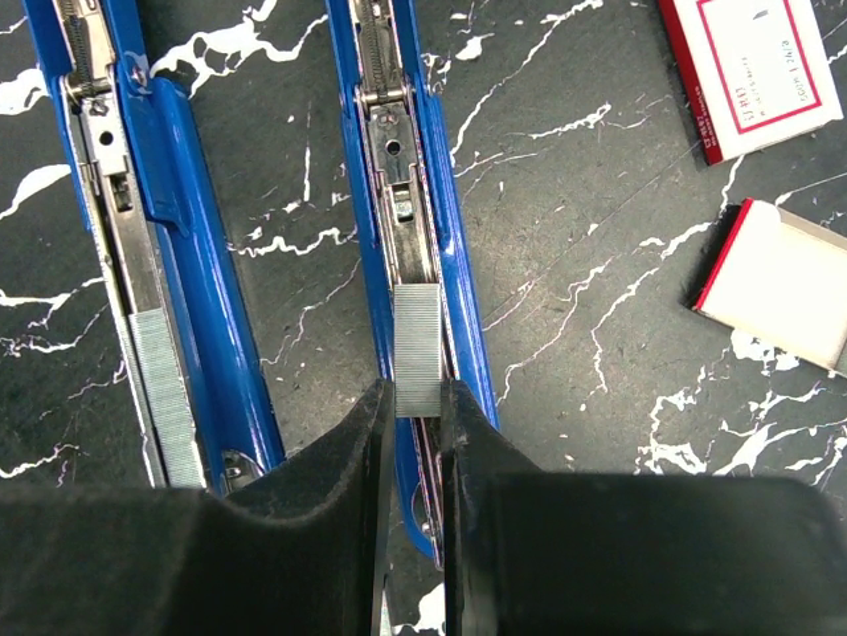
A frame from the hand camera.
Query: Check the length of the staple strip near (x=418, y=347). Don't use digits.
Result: Three centimetres
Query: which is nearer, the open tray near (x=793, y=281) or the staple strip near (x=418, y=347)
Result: The staple strip
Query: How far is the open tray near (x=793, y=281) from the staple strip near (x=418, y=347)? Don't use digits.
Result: Thirteen centimetres
